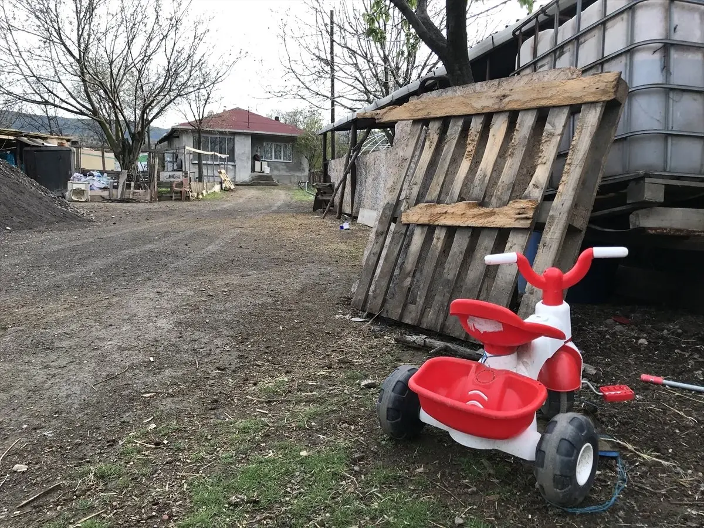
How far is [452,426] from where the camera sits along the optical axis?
2.14 metres

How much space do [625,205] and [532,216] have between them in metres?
0.72

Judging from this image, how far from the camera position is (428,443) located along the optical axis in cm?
251

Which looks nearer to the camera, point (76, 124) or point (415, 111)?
point (415, 111)

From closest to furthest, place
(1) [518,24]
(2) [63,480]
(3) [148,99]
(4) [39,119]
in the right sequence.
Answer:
(2) [63,480] → (1) [518,24] → (3) [148,99] → (4) [39,119]

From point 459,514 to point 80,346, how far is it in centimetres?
314

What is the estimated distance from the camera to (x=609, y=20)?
146 inches

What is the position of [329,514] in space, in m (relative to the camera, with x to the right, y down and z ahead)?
(-0.09, 1.00, 2.04)

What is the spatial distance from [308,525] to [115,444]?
1.19m

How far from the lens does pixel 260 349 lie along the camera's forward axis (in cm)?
386

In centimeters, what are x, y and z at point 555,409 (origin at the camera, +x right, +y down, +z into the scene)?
(91, 65, 226)

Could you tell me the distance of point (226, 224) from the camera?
12.7 metres

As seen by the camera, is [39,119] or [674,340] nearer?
[674,340]

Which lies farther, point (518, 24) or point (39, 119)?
point (39, 119)

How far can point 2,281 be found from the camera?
19.9 feet

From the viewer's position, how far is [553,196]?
14.9ft

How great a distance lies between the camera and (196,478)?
2281mm

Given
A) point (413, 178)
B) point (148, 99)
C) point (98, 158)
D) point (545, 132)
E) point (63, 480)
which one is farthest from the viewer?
point (98, 158)

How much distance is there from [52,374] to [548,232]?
3.41 metres

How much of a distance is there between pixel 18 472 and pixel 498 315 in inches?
90.7

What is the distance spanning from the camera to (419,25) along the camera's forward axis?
5785 millimetres

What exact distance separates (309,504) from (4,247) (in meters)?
8.67

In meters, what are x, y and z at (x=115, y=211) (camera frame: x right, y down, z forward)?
(-7.30, -1.62, 15.73)
